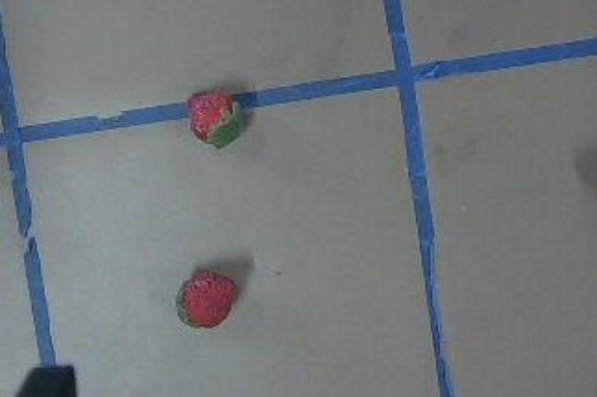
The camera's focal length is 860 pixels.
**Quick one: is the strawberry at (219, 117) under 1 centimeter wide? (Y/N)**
N.

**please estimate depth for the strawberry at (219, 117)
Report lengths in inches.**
Around 19.7 inches.

